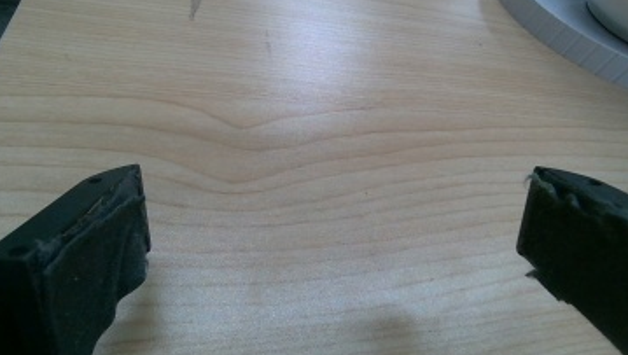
### Estimate the distance between the camera and the bare wooden table at x=291, y=139. I need it in m. Reply in plain English.
Looking through the camera, the bare wooden table at x=291, y=139 is about 0.144 metres away.

### Quick one: depth of the surface at x=466, y=331? I need it in m. Reply in plain English.
The distance between the lens and the surface at x=466, y=331 is 0.116 metres.

### The surface at x=466, y=331 and the bare wooden table at x=291, y=139: distance? I need it in m. Reply in plain English.
Between the surface at x=466, y=331 and the bare wooden table at x=291, y=139, the distance is 0.086 metres.

### What's the depth of the surface at x=389, y=347 in this frame? I need it in m. Reply in plain English.
The estimated depth of the surface at x=389, y=347 from the camera is 0.108 metres.

